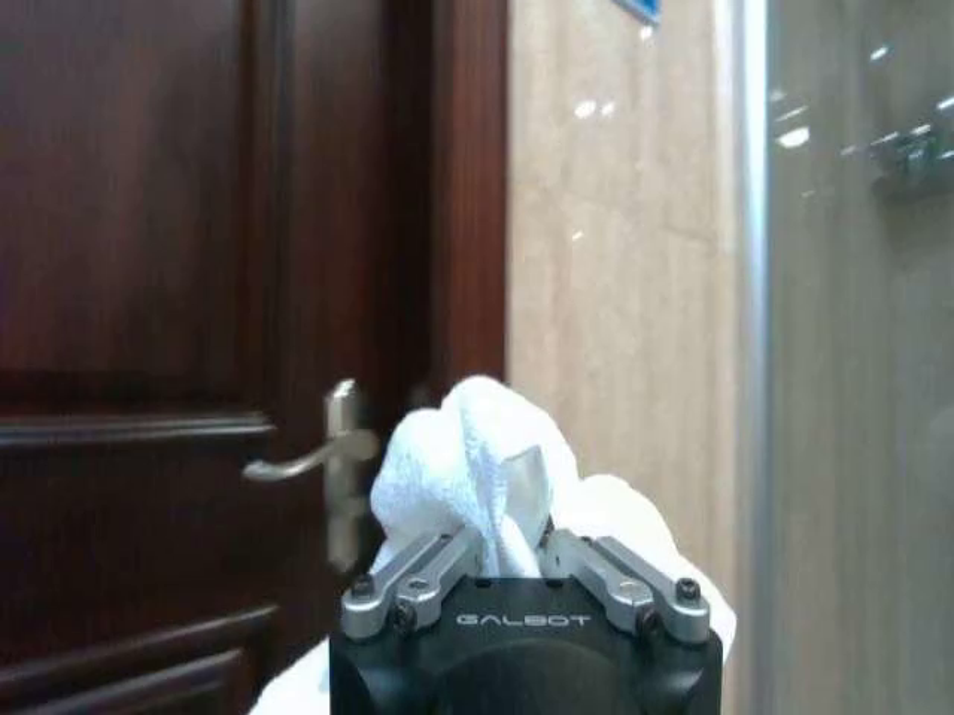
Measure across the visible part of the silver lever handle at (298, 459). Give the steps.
Physical size ≈ 13.6 cm
Opposite edges: (244, 472), (377, 441)
Apparent size = √((377 - 244)² + (472 - 441)²) = 137 px
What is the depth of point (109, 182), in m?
0.427
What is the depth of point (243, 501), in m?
0.482
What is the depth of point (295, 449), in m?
0.508
